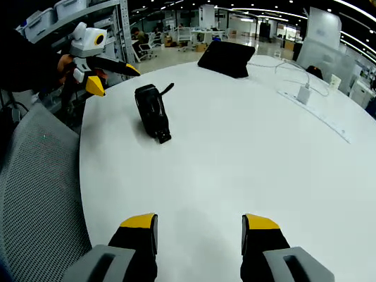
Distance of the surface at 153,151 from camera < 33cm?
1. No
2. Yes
2. Yes
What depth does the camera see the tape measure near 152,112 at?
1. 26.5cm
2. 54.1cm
1. 26.5cm
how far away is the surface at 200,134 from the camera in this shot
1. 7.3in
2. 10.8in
2. 10.8in
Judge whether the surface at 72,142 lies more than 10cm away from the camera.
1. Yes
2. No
1. Yes
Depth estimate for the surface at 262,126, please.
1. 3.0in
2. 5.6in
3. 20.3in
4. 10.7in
4. 10.7in
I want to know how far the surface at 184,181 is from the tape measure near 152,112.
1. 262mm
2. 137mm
2. 137mm
